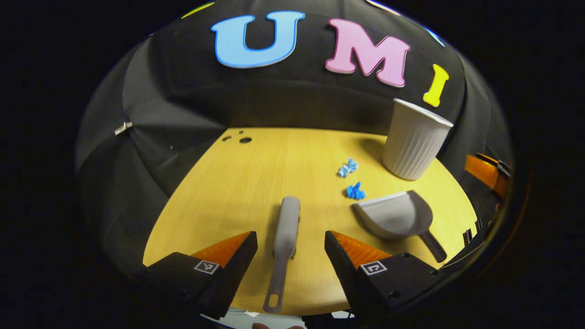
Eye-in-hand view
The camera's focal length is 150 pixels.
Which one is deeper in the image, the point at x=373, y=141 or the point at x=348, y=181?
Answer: the point at x=373, y=141
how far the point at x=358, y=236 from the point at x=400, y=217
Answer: 13.0 cm
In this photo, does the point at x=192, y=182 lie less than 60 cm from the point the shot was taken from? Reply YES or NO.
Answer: YES
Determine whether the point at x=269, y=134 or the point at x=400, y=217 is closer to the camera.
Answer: the point at x=400, y=217
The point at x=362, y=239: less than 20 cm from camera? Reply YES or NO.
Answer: NO
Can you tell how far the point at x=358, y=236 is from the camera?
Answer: 25.9 cm
